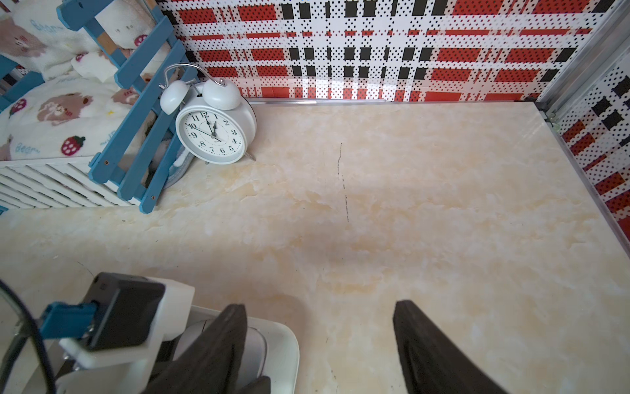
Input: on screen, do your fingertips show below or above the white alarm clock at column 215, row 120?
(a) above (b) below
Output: b
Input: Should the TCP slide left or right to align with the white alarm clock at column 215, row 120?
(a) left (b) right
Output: a
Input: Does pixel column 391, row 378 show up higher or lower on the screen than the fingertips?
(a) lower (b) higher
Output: a
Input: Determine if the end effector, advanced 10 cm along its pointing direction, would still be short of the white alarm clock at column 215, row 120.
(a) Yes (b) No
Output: a
